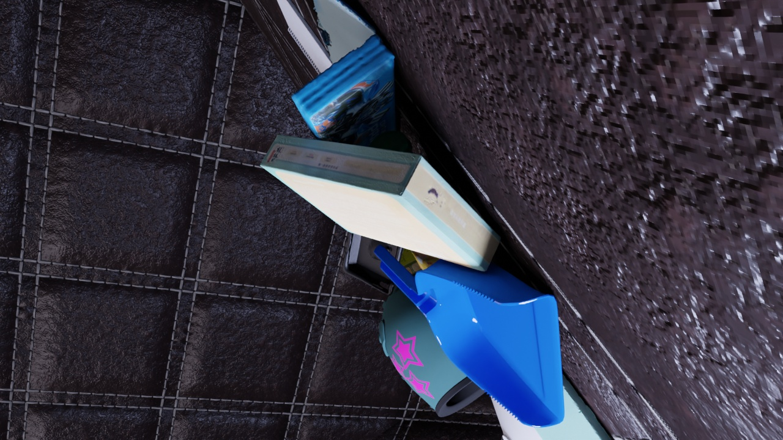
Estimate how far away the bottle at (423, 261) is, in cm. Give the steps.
Endpoints: (385, 132), (435, 262)
Physical span ≈ 15.9 cm
Apparent span = √((435 - 385)² + (262 - 132)²) = 139 px
Focal length ≈ 560 px
Distance = focal length × physical span / apparent span = 560 × 15.9 / 139 = 64.1 cm
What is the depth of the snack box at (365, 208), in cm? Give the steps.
Endpoints: (262, 167), (498, 237)
Physical span ≈ 22.9 cm
Apparent span = √((498 - 262)² + (237 - 167)²) = 246 px
Distance = focal length × physical span / apparent span = 560 × 22.9 / 246 = 52.1 cm
